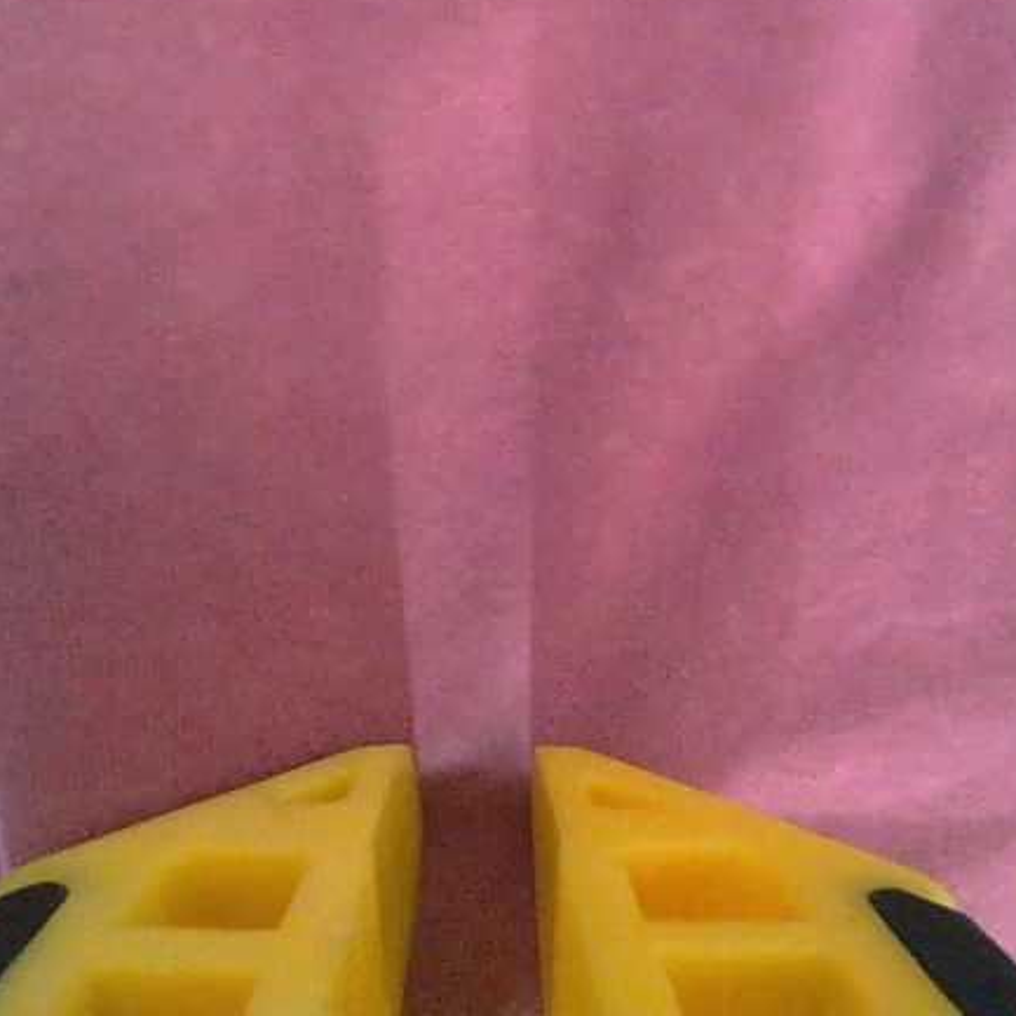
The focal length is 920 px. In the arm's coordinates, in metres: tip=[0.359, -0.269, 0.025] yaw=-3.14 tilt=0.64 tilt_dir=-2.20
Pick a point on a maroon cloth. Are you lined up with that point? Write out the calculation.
Maroon cloth: at (475, 324)
Going straight down, the gripper lands at: (465, 800)
Gap right in the image ~ -0.001 m
Gap up in the image ~ 0.048 m
Image right, in the arm's axes = (cos(yaw), sin(yaw)) = (cos(-3.14), sin(-3.14)) = (-1.000, -0.002)
Image up, in the arm's axes = (-sin(yaw), cos(yaw)) = (0.002, -1.000)
Move = gap right * image right + gap up * image up = -0.001 * (-1.000, -0.002) + 0.048 * (0.002, -1.000) = (0.001, -0.048) m
New position = tip + move = (0.359, -0.269) + (0.001, -0.048) = (0.360, -0.317) m
Distance to move = sqrt(0.001**2 + (-0.048)**2) = 0.048 m
Lined up (within 0.02 m)? 0.048 >= 0.02, so no
